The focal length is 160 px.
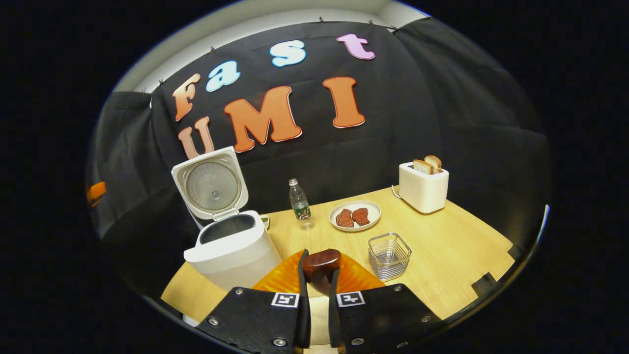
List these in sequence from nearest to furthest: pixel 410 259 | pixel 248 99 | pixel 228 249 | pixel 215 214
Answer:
pixel 228 249, pixel 410 259, pixel 215 214, pixel 248 99

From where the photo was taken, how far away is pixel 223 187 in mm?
481

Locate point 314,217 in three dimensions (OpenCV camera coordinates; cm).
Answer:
(-0.9, 18.8, 69.8)

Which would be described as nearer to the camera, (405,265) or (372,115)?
(405,265)

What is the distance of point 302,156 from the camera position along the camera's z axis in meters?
0.776

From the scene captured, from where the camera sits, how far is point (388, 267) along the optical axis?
10.78 inches

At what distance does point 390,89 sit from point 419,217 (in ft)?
2.401

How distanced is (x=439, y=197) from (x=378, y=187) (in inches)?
16.22

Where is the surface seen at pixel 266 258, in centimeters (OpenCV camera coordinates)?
(-11.2, 19.9, 30.1)

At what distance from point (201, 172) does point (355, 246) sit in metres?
0.565

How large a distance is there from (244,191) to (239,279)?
0.345 m

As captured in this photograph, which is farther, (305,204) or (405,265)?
(305,204)

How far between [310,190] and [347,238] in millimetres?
401

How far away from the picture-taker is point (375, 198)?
73.2 cm

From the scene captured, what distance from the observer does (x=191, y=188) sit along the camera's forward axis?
0.409 m

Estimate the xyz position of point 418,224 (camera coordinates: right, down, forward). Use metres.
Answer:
(0.352, 0.171, 0.440)

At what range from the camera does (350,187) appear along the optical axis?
0.835 metres

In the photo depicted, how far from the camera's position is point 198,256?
22.6 centimetres

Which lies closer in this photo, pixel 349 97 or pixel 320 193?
pixel 349 97

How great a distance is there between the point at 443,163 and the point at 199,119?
1510mm

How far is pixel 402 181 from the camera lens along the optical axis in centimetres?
60.4

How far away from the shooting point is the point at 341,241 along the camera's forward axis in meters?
0.486

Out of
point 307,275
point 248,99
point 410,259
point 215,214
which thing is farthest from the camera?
point 248,99
